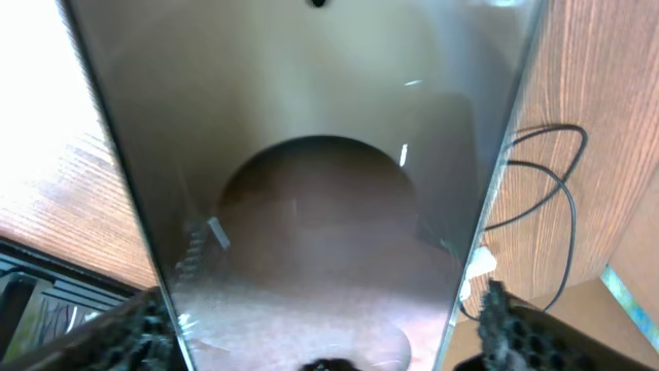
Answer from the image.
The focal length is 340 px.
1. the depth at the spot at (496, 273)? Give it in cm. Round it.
69 cm.
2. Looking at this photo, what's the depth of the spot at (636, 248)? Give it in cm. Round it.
64 cm.
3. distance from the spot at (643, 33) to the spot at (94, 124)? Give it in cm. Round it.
50 cm.
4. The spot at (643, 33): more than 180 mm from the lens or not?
Yes.
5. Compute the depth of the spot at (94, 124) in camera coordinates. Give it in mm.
277 mm.
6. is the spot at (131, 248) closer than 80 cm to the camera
Yes.
